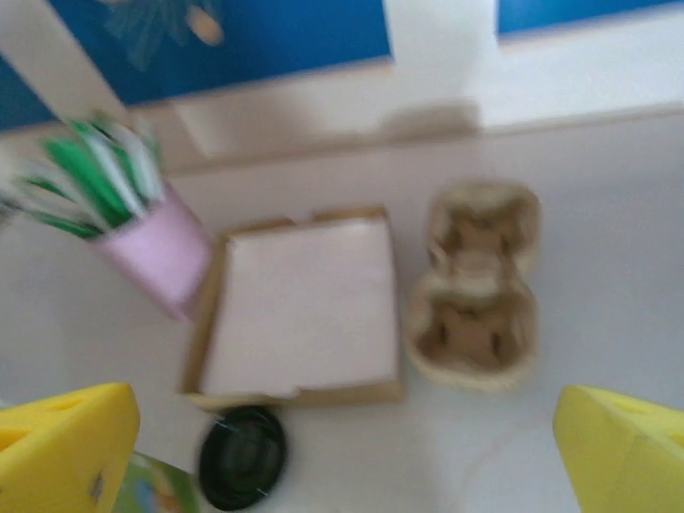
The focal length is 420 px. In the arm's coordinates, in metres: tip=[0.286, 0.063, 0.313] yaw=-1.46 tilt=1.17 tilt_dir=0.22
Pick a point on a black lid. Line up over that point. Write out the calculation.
Black lid: pixel (243, 454)
Going straight down, the gripper lands: below the image
Gap right in the image ≈ -0.169 m
Gap up in the image ≈ 0.071 m
Image right, in the arm's axes = (cos(yaw), sin(yaw)) = (cos(-1.46), sin(-1.46)) = (0.111, -0.994)
Image up, in the arm's axes = (-sin(yaw), cos(yaw)) = (0.994, 0.111)
Move = gap right · image right + gap up · image up = -0.169 · (0.111, -0.994) + 0.071 · (0.994, 0.111) = (0.052, 0.176) m
Goal = tip + move = (0.286, 0.063) + (0.052, 0.176) = (0.338, 0.239) m
Distance to move = √(0.052² + 0.176²) = 0.184 m
Lined up before the move (within 0.02 m)? 0.184 ≥ 0.02, so no
